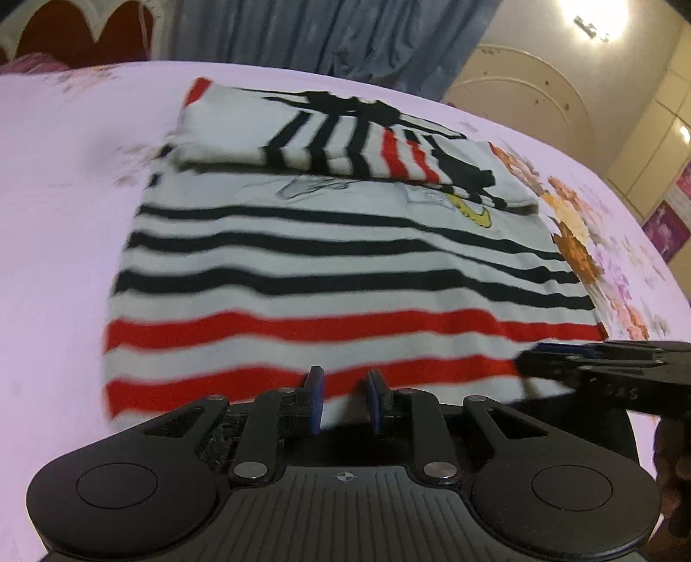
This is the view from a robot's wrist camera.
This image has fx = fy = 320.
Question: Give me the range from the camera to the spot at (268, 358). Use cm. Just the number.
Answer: 14.7

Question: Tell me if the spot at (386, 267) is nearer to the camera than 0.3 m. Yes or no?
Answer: yes

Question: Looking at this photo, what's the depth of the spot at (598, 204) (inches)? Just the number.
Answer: 21.5

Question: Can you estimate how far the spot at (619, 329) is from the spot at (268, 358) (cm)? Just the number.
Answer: 37.7

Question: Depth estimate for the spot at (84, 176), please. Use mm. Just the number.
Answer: 186

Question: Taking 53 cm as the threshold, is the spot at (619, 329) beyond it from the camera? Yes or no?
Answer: no

